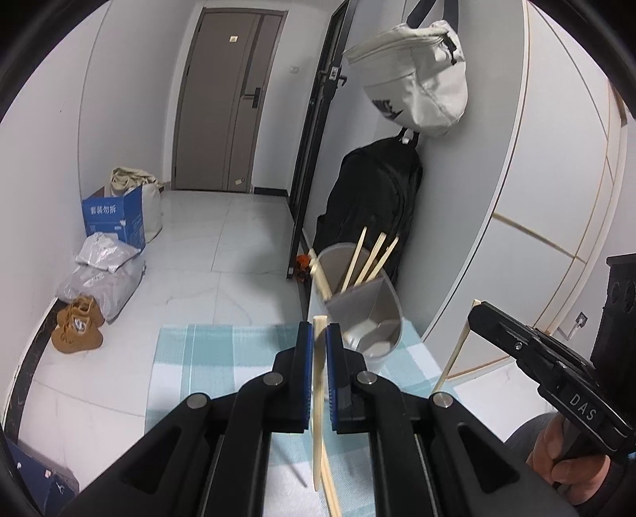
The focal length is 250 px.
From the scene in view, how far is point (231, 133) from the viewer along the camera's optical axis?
1.975 meters

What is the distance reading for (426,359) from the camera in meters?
0.388

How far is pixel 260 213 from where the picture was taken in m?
1.956

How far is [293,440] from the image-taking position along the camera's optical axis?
23.9 centimetres

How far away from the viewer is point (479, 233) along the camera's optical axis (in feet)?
1.169

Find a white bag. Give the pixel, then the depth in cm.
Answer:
[413, 88], 31.0 cm

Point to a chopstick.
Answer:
(318, 406)

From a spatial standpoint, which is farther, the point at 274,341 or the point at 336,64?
the point at 336,64

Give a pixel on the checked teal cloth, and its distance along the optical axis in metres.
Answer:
(223,358), 0.317 metres

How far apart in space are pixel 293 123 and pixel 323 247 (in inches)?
76.42

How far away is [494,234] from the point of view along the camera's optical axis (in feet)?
1.215

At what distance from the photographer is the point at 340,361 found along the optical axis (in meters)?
0.092

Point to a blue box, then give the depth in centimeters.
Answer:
[113,219], 86.6 centimeters

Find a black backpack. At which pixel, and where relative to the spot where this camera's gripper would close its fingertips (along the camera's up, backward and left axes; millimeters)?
(378, 207), offset (162, -328, -120)

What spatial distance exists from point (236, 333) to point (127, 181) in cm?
132.4

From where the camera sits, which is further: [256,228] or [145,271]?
[256,228]

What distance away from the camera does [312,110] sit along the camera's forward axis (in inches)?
69.37

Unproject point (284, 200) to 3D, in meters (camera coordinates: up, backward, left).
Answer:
(0.724, -2.372, 0.322)

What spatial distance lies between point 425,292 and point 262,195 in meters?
2.206

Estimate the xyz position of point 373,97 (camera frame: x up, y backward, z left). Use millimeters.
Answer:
(357, -399, -114)

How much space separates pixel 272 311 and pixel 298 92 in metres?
2.028

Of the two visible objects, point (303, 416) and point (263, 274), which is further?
point (263, 274)

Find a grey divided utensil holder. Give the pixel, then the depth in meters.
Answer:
(366,318), 0.326 meters
